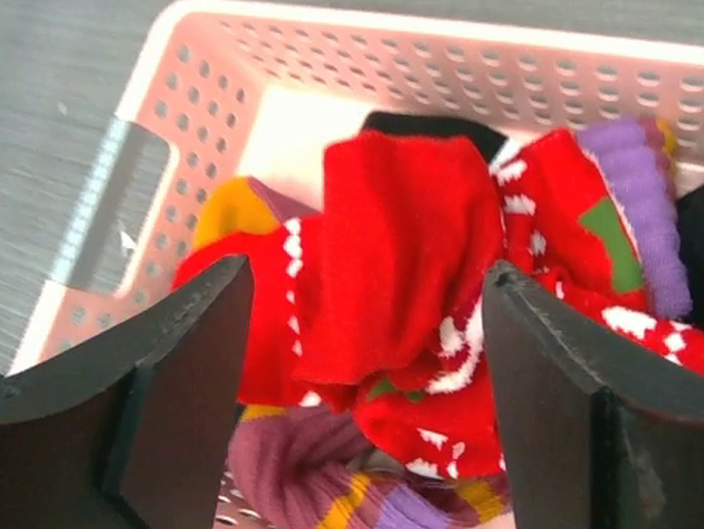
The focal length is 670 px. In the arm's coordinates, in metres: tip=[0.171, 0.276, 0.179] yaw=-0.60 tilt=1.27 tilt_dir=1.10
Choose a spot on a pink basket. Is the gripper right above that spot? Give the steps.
Pink basket: pixel (261, 78)
Spot straight below the gripper: (447, 323)
Gap right in the picture: about -0.124 m
Gap up in the picture: about 0.157 m
Picture right, in the arm's axes = (cos(yaw), sin(yaw)) = (cos(-0.60), sin(-0.60)) = (0.825, -0.565)
Picture up, in the arm's axes = (-sin(yaw), cos(yaw)) = (0.565, 0.825)
Move = gap right * picture right + gap up * picture up = -0.124 * (0.825, -0.565) + 0.157 * (0.565, 0.825) = (-0.014, 0.200) m
Target = tip + move = (0.171, 0.276) + (-0.014, 0.200) = (0.157, 0.476) m
Length of the move = sqrt((-0.014)^2 + 0.200^2) = 0.200 m
Lined up (within 0.02 m)? 0.200 >= 0.02, so no
